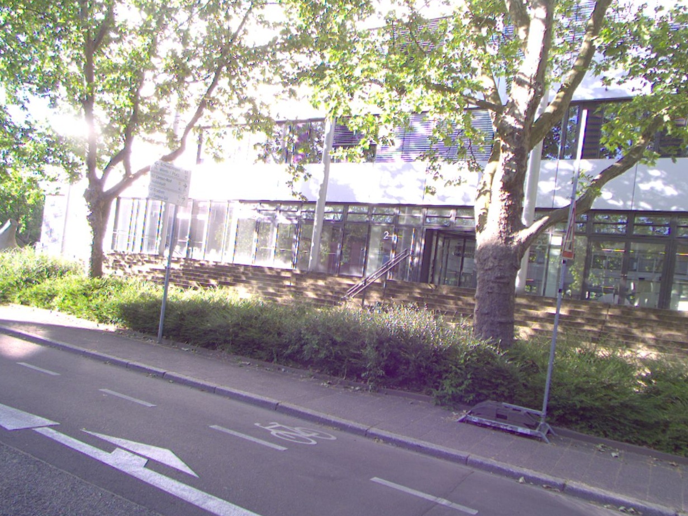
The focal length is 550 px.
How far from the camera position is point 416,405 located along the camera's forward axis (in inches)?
322

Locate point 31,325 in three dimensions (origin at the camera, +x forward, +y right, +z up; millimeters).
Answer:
(11586, -6753, -1391)

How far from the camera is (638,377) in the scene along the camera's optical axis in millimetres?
8209

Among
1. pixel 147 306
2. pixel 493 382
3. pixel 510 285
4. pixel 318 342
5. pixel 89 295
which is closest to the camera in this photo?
pixel 493 382

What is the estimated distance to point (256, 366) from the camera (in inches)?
392

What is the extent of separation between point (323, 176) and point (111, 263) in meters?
10.6

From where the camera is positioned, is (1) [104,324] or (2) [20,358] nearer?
(2) [20,358]

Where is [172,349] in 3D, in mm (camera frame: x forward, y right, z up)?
(10712, -3392, -1737)

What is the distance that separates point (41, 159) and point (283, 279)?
341 inches

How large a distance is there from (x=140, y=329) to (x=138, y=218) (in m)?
21.9

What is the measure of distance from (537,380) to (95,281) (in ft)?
34.4

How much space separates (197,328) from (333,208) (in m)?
20.1

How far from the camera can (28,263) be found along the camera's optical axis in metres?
14.7

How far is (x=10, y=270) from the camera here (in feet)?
47.3

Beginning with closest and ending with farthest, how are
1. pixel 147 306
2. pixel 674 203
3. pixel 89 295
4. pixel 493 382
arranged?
1. pixel 493 382
2. pixel 147 306
3. pixel 89 295
4. pixel 674 203

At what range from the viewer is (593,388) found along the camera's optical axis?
760 centimetres

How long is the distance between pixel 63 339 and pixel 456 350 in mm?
7408

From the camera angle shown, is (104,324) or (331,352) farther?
(104,324)

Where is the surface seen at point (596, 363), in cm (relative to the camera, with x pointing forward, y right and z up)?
(875, 397, -160)

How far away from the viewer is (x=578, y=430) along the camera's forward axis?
740cm

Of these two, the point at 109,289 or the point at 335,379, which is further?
the point at 109,289

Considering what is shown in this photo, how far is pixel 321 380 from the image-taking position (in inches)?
364

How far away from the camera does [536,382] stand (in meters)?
7.83
